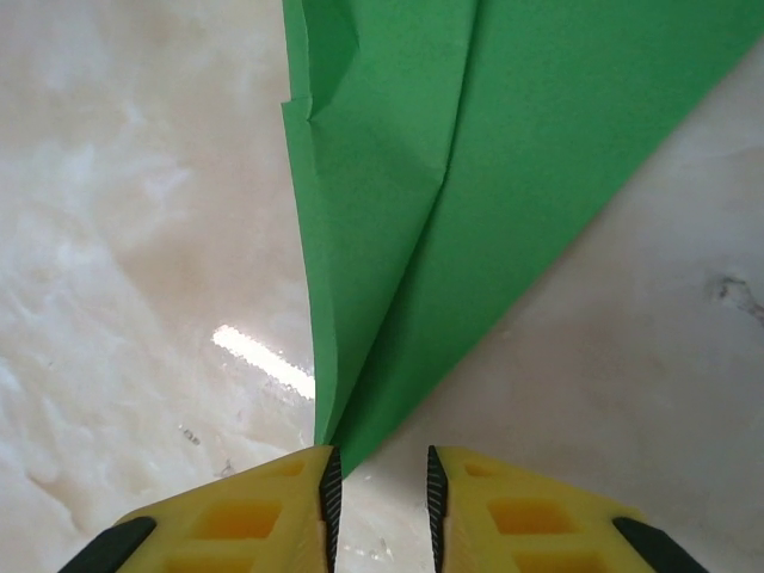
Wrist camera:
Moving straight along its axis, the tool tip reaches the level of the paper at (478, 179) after 3.1cm.
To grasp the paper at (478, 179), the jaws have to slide right.
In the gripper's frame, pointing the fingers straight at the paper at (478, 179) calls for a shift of 2.0cm to the right and 5.0cm up.
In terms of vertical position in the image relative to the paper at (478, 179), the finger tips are further down.
